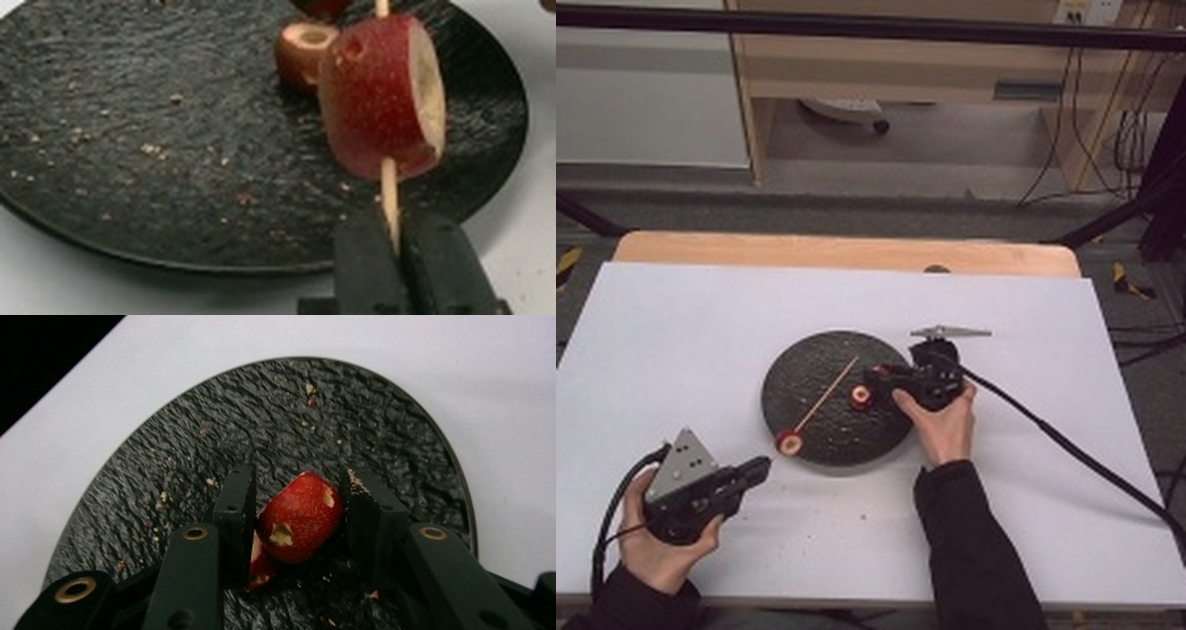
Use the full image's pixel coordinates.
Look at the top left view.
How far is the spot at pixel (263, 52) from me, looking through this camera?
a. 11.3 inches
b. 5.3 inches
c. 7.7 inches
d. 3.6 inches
a

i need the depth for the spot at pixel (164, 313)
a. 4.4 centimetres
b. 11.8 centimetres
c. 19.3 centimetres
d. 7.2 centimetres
c

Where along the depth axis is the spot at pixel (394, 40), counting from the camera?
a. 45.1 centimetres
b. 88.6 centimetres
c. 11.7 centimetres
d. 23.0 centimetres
c

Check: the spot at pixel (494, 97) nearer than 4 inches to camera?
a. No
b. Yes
a

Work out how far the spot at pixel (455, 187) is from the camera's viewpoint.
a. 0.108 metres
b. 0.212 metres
b

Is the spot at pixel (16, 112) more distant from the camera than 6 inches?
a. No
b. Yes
b

